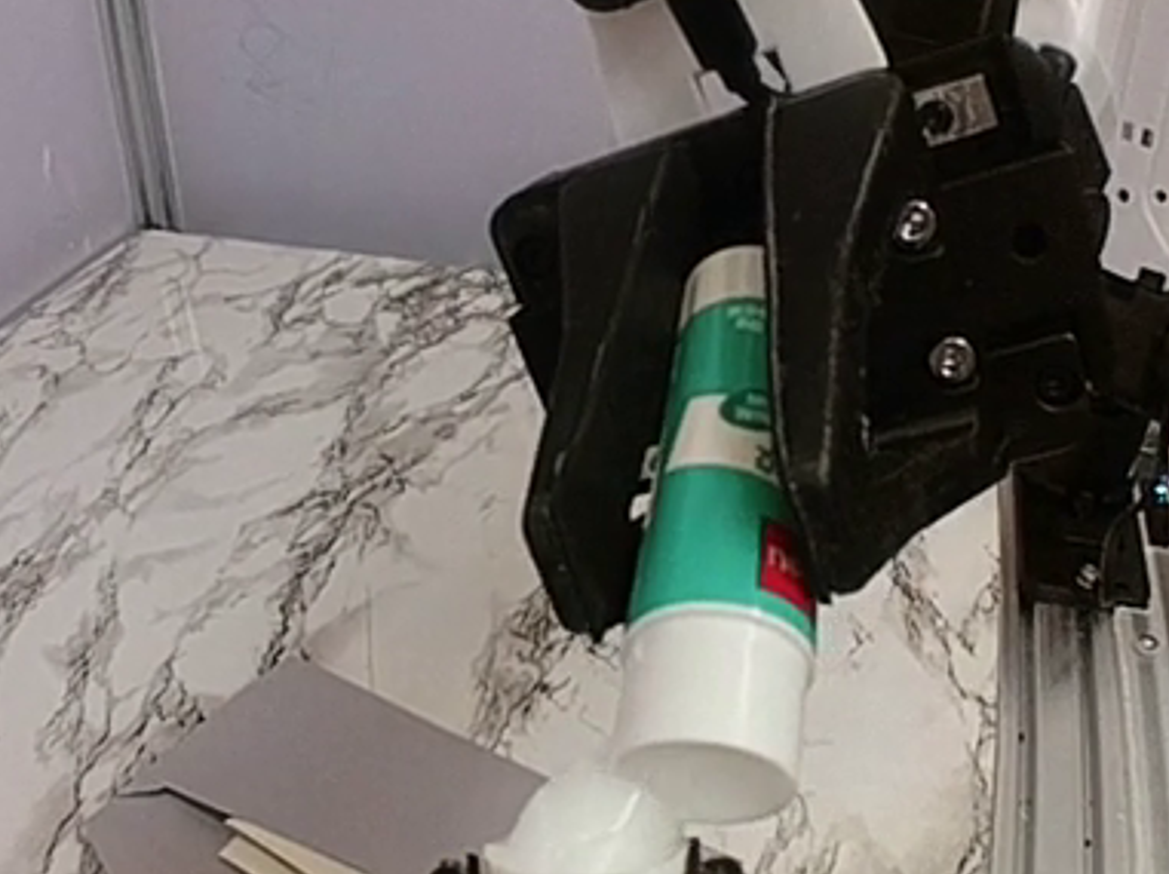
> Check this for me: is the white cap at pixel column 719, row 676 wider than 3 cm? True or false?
false
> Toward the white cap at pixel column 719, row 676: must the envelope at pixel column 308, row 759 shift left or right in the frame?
right
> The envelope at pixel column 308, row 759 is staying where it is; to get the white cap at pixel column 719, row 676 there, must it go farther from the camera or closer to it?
farther
